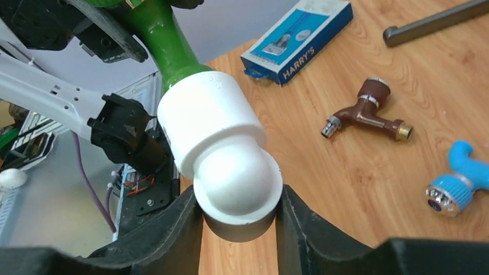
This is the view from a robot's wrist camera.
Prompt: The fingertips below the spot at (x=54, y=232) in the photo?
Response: No.

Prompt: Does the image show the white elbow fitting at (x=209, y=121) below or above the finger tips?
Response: Above.

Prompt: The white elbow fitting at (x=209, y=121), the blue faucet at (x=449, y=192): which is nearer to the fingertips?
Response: The white elbow fitting.

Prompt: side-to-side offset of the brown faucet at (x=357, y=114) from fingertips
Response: 16.6 cm to the right.

